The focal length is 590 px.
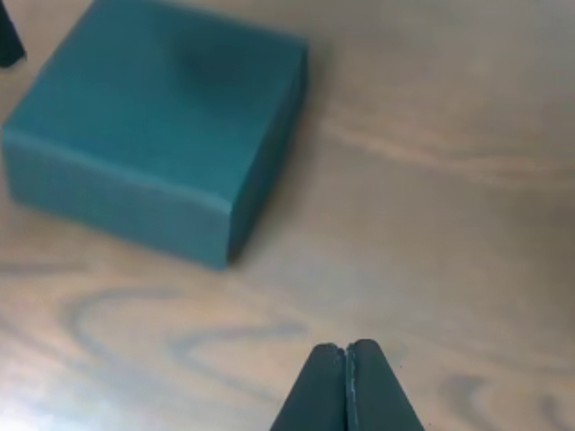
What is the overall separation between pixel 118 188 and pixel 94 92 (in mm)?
89

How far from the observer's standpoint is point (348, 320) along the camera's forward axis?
0.510m

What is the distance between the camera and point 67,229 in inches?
21.56

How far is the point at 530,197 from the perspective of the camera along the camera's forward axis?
54.9 cm

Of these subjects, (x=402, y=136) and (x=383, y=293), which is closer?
(x=383, y=293)

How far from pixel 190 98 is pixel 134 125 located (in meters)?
0.051

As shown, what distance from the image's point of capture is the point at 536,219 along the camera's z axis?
541 mm

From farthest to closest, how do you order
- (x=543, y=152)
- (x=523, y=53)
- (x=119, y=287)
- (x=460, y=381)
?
(x=523, y=53) → (x=543, y=152) → (x=119, y=287) → (x=460, y=381)

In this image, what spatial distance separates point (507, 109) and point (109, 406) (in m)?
0.464

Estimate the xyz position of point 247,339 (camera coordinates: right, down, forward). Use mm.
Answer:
(-32, 104, 506)

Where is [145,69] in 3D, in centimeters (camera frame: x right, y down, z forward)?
(-12.3, -12.7, 51.2)

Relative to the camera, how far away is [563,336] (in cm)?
50.0

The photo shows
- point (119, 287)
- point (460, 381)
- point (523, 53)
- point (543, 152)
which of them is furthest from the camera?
point (523, 53)

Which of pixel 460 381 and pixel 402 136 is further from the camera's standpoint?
pixel 402 136

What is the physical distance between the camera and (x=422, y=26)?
63.0 cm

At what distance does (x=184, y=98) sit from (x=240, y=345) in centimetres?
21.3

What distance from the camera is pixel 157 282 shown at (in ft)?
1.729

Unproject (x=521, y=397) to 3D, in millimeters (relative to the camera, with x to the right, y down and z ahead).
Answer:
(195, 151, 482)

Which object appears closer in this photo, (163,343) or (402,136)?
(163,343)

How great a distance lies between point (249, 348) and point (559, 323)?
0.889 ft

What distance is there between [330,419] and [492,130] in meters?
0.557

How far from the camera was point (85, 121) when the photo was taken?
49.4cm

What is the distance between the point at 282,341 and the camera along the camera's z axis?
505 millimetres
